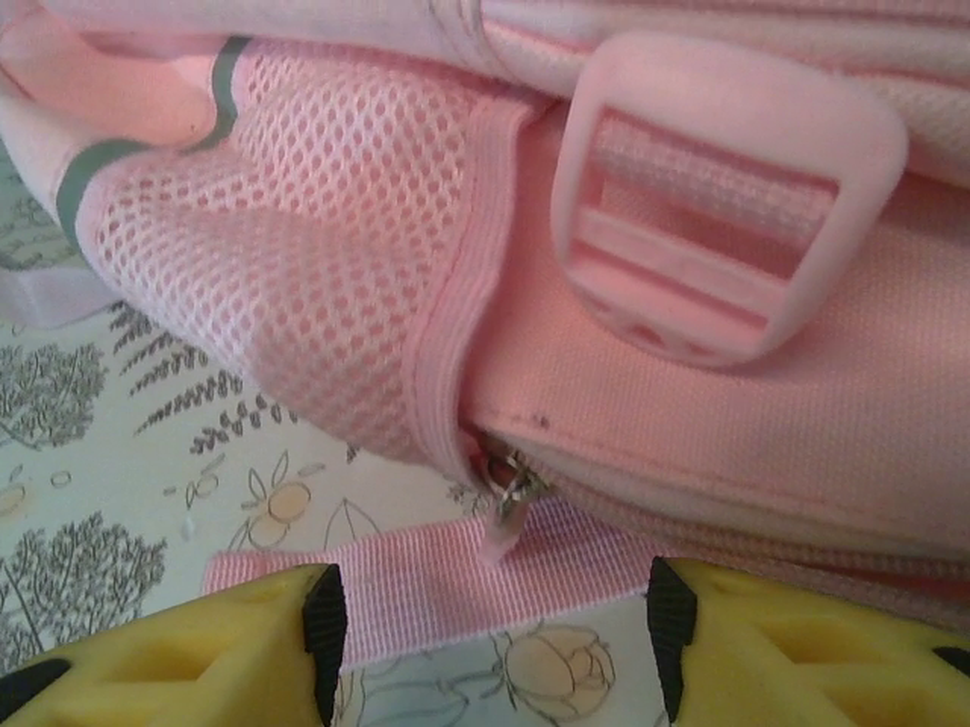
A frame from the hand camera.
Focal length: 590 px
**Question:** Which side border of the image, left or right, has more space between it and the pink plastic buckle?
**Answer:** Left.

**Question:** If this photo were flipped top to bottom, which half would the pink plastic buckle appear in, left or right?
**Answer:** Right.

